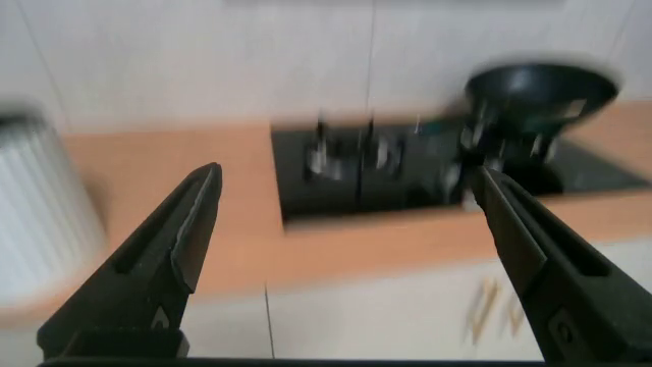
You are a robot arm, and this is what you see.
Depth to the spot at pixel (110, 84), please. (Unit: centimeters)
78.4 cm

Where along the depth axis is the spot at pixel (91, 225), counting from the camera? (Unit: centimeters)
47.2 cm

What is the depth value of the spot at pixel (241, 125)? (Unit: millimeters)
810 mm

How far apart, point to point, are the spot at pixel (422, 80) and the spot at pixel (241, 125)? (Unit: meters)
0.518 m

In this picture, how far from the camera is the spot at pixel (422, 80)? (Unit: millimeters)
940 mm

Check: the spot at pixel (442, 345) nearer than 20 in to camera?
no

